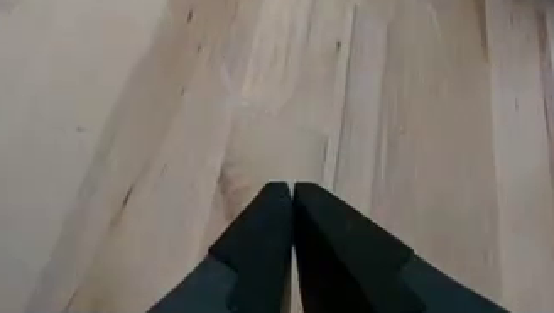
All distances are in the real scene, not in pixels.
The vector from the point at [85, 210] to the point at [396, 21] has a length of 20.8 cm.
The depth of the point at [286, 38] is 28.7 cm.
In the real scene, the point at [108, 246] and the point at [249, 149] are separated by 7.6 cm, point to point.
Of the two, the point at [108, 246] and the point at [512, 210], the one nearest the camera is the point at [108, 246].
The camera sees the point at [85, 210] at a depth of 21.3 cm.
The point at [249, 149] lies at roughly 25.1 cm from the camera.
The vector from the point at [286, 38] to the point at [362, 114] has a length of 5.6 cm.
